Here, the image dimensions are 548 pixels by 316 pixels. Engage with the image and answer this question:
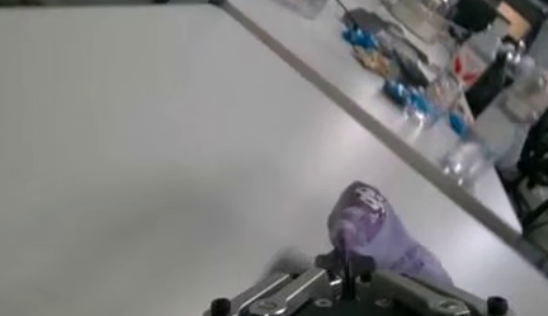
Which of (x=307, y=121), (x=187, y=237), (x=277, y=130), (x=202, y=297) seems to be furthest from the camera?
(x=307, y=121)

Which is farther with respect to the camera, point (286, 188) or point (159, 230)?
point (286, 188)

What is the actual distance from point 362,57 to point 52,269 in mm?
755

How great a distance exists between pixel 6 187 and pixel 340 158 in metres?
0.307

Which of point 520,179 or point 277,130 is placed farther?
point 520,179

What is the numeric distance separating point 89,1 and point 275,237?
482mm

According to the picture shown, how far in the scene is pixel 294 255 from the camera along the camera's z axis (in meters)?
0.288

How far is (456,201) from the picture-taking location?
619mm

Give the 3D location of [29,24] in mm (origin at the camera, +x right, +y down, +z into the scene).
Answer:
(-170, -93, 313)

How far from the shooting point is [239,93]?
0.422 metres

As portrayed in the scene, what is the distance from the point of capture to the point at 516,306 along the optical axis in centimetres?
41.7

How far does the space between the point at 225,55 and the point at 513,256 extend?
1.445 ft

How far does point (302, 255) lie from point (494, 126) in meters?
0.466

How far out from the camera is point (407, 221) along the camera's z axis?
424 millimetres

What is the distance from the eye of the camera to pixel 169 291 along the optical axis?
0.708 ft

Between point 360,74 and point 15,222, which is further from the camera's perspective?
point 360,74

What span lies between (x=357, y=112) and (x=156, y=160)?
1.326 ft

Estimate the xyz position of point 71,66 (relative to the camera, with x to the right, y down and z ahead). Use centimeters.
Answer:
(-13.9, -6.3, 30.5)

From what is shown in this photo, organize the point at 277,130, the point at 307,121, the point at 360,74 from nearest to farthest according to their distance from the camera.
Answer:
the point at 277,130 → the point at 307,121 → the point at 360,74

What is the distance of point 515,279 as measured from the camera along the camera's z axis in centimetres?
46.5

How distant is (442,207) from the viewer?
1.652 ft

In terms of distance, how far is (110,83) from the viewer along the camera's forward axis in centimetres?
31.6

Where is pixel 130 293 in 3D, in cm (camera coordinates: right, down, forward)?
(-6.7, 6.4, 20.4)
